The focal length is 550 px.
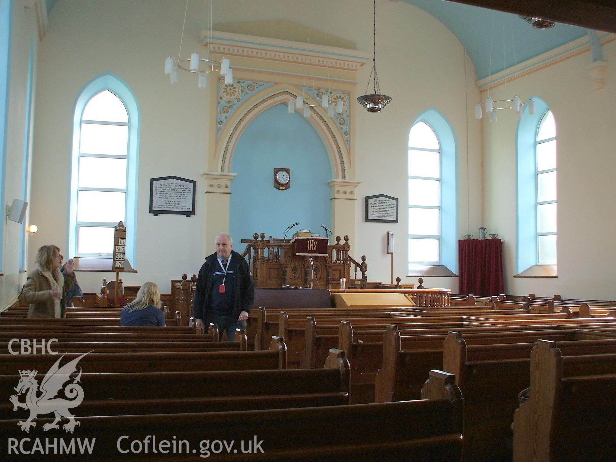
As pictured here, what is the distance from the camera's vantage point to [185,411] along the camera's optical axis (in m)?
1.63

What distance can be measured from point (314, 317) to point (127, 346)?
103 inches

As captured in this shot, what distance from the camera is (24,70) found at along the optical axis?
277 inches

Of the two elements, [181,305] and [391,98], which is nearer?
[181,305]

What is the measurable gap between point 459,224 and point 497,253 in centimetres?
110

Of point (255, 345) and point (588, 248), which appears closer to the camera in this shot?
point (255, 345)

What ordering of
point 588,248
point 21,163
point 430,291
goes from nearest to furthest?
point 21,163
point 430,291
point 588,248

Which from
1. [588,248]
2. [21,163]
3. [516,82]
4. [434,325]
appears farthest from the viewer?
[516,82]

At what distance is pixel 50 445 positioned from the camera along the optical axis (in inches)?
48.7

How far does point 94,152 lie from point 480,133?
840cm

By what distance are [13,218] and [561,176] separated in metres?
9.34

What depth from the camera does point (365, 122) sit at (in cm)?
1162

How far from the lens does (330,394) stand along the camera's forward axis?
1.86 meters

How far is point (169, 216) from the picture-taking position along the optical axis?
1023cm

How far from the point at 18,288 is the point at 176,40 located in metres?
5.62

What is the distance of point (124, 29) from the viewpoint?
33.3ft

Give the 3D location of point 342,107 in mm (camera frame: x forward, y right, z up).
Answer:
(11266, 708, 2540)

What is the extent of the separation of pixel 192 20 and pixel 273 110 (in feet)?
7.60

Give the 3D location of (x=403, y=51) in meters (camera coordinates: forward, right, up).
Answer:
(12.07, 2.09, 3.96)

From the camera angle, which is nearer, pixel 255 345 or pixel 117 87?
pixel 255 345

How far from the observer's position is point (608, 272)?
9547 mm

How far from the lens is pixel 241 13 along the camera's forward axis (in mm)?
10875

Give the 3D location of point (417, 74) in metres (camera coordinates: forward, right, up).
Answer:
(12.16, 2.43, 3.48)
